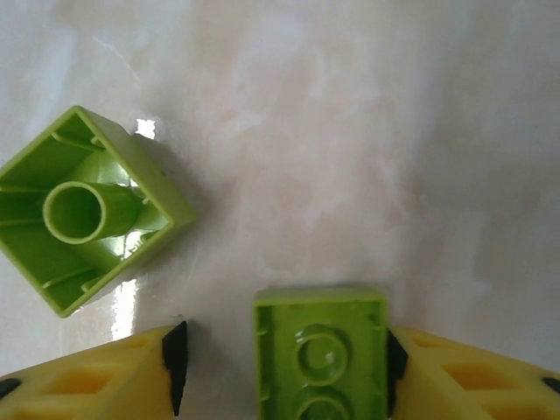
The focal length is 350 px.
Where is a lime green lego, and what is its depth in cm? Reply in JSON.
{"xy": [319, 337], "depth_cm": 8.2}
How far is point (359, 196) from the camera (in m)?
0.09
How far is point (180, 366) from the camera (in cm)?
9.1
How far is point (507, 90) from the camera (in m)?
0.09
